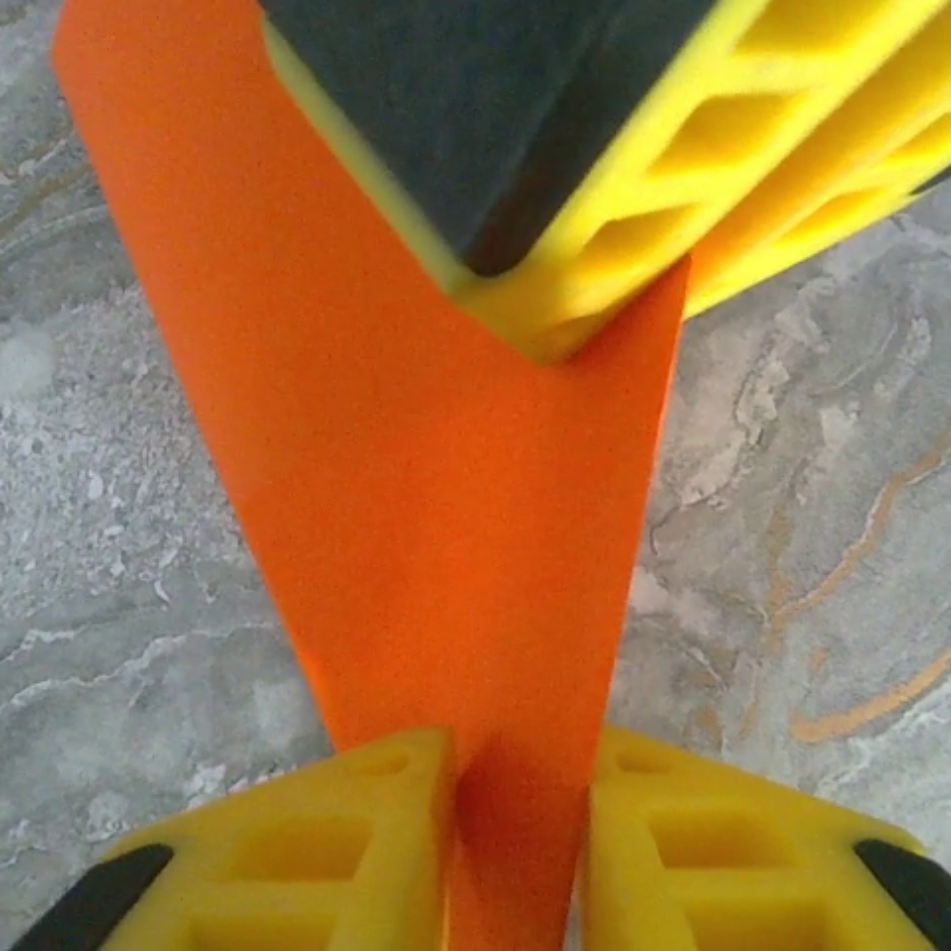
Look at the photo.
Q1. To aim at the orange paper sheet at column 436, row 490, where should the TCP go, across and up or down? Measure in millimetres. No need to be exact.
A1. left by 10, up by 25

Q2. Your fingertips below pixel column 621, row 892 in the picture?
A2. no

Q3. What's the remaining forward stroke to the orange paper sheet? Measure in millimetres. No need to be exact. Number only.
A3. 25

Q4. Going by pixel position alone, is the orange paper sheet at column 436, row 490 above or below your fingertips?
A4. above

